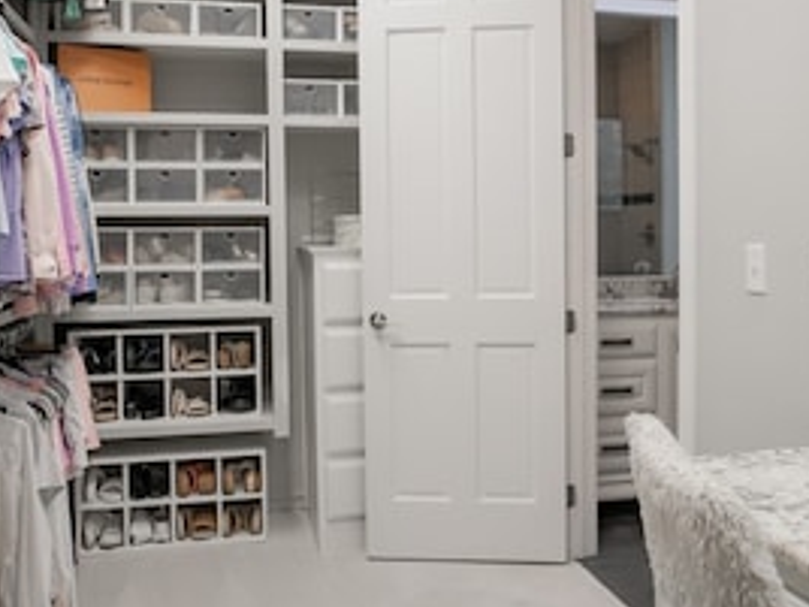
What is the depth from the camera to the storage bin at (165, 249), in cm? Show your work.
Opposite edges: (134, 247), (196, 247)
True size across the line of sight: about 24.1 cm
Size in pixels = 196 - 134 = 62 px
Focal length: about 800 px
Distance from the camera = focal length * true size / size in pixels = 800 * 24.1 / 62 = 311.0 cm
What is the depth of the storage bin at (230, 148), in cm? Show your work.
Opposite edges: (203, 144), (265, 146)
True size across the line of sight: about 24.0 cm
Size in pixels = sqrt((265 - 203)^2 + (146 - 144)^2) = 62 px
Distance from the camera = focal length * true size / size in pixels = 800 * 24.0 / 62 = 309.7 cm
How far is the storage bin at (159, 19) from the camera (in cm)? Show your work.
Opposite edges: (127, 15), (192, 19)
True size across the line of sight: about 24.6 cm
Size in pixels = sqrt((192 - 127)^2 + (19 - 15)^2) = 65 px
Distance from the camera = focal length * true size / size in pixels = 800 * 24.6 / 65 = 302.8 cm
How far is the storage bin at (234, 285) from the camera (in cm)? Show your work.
Opposite edges: (200, 288), (266, 287)
True size across the line of sight: about 25.8 cm
Size in pixels = sqrt((266 - 200)^2 + (288 - 287)^2) = 66 px
Distance from the camera = focal length * true size / size in pixels = 800 * 25.8 / 66 = 312.7 cm
